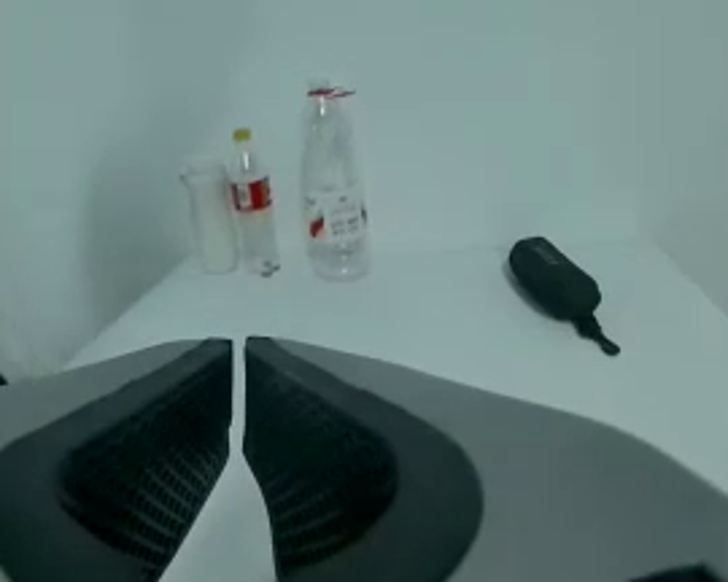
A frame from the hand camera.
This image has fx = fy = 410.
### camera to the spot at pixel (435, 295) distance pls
64.5 centimetres.

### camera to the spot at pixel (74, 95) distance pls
62.9 centimetres.

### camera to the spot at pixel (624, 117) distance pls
59.8 centimetres.

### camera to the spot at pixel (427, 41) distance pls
55.6 centimetres.

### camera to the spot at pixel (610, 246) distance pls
69.6 centimetres.

